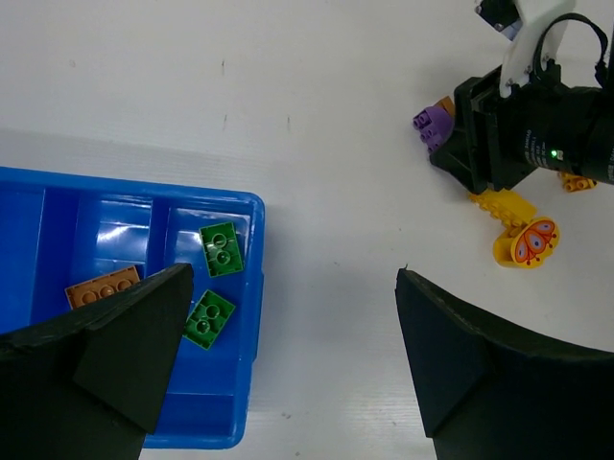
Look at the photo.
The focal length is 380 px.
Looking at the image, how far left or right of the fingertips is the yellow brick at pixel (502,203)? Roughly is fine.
0.21 metres to the right

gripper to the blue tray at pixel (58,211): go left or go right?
left

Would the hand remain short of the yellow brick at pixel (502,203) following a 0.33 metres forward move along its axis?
no

